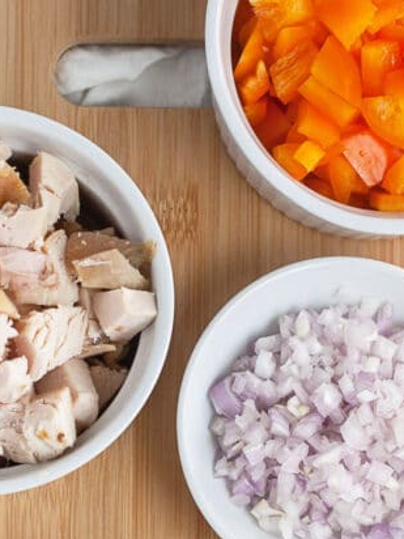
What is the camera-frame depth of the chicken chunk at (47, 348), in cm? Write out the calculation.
Edge pixels: (35, 311), (35, 382)
Physical size across the view ≈ 2.1 cm
Size in pixels = 382 - 311 = 71 px
Focal length ≈ 1950 px
Depth = focal length · physical size / size in pixels = 1950 · 2.1 / 71 = 57.7 cm
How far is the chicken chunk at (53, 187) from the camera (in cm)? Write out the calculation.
Edge pixels: (53, 155), (54, 223)
Physical size across the view ≈ 2.0 cm
Size in pixels = √((54 - 53)² + (223 - 155)²) = 68 px
Depth = focal length · physical size / size in pixels = 1950 · 2.0 / 68 = 57.4 cm
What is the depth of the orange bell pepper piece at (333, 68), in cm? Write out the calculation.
Edge pixels: (316, 57), (361, 98)
Physical size across the view ≈ 1.8 cm
Size in pixels = √((361 - 316)² + (98 - 57)²) = 61 px
Depth = focal length · physical size / size in pixels = 1950 · 1.8 / 61 = 57.5 cm
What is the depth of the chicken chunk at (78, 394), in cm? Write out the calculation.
Edge pixels: (47, 374), (95, 421)
Physical size across the view ≈ 2.0 cm
Size in pixels = √((95 - 47)² + (421 - 374)²) = 67 px
Depth = focal length · physical size / size in pixels = 1950 · 2.0 / 67 = 58.2 cm
